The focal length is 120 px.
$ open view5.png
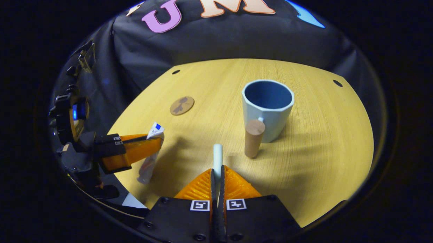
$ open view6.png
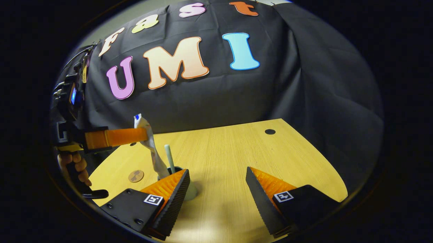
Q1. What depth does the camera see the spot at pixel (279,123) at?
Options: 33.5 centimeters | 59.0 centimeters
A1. 59.0 centimeters

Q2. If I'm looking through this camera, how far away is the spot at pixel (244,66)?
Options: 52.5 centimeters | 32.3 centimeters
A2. 52.5 centimeters

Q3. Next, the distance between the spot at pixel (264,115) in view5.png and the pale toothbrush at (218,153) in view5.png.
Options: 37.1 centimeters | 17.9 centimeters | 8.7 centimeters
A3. 8.7 centimeters

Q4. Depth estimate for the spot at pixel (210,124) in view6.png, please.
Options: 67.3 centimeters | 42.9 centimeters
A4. 67.3 centimeters

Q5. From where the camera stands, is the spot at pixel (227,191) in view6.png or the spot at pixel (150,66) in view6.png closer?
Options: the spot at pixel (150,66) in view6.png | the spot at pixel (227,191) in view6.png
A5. the spot at pixel (227,191) in view6.png

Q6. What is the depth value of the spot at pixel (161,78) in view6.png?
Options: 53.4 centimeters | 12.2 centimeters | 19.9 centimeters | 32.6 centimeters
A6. 53.4 centimeters

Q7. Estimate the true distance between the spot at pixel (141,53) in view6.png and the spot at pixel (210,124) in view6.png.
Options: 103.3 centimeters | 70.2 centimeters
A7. 70.2 centimeters

